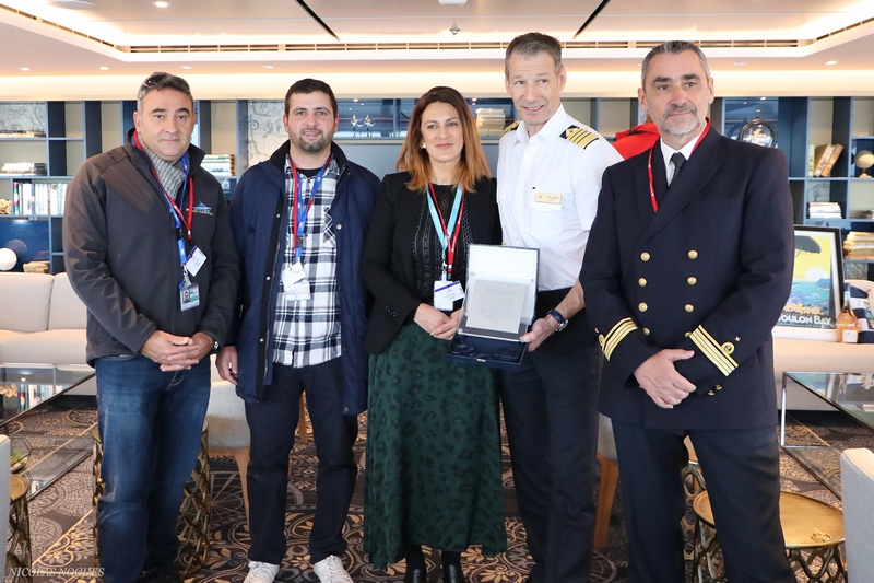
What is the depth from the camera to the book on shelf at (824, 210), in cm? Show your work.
Opposite edges: (807, 210), (841, 210)
True size across the line of sight ~ 35.2 cm
Apparent size = 841 - 807 = 34 px
Focal length ~ 760 px
Distance = focal length * true size / apparent size = 760 * 35.2 / 34 = 786.8 cm
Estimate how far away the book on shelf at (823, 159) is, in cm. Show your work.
Opposite edges: (831, 144), (813, 176)
True size across the line of sight ~ 38.8 cm
Apparent size = sqrt((831 - 813)**2 + (176 - 144)**2) = 37 px
Distance = focal length * true size / apparent size = 760 * 38.8 / 37 = 797.0 cm
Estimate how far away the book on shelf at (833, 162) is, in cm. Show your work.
Opposite edges: (840, 144), (823, 177)
True size across the line of sight ~ 38.4 cm
Apparent size = sqrt((840 - 823)**2 + (177 - 144)**2) = 37 px
Distance = focal length * true size / apparent size = 760 * 38.4 / 37 = 788.8 cm
